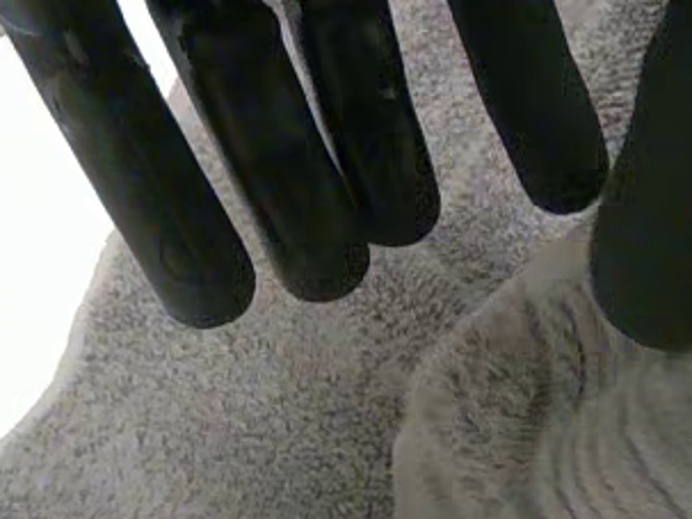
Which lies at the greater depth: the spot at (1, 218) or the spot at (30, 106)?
the spot at (30, 106)

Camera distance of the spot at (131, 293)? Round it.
about 30 cm

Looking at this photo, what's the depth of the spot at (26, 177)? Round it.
about 51 cm

